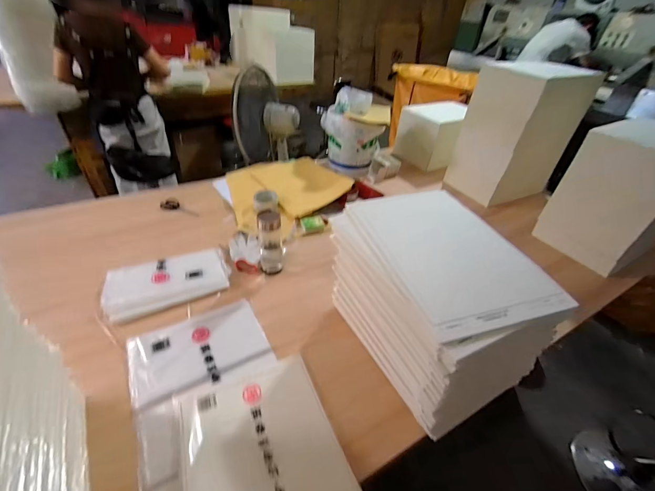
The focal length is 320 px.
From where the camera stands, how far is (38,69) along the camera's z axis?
1867mm

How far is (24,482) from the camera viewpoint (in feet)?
1.149

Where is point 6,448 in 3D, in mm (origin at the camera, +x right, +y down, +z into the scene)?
(-347, 220, 341)

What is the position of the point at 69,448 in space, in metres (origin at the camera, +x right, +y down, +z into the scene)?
(-0.410, 0.322, 0.499)

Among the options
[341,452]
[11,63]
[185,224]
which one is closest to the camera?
[341,452]

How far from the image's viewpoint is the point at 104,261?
924mm

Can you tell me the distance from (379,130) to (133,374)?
119.9cm

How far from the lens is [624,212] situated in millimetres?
853

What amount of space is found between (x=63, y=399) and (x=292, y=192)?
0.912 m

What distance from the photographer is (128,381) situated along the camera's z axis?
667mm

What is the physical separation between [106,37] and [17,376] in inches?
77.15

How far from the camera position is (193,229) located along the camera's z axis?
1.120 m

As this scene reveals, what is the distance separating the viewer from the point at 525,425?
134.4 centimetres

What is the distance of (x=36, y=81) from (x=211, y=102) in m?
1.054

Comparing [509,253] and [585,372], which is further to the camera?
[585,372]

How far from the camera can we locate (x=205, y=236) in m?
1.096

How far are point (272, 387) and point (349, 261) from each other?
1.030ft

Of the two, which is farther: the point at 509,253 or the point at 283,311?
the point at 283,311

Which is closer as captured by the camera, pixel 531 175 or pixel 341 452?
pixel 341 452

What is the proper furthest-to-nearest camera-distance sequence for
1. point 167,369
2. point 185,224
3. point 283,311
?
1. point 185,224
2. point 283,311
3. point 167,369

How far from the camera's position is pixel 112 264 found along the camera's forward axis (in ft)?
3.053

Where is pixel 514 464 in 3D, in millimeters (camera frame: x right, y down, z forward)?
(777, 912, 1310)

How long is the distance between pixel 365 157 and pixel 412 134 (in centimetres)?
29.2
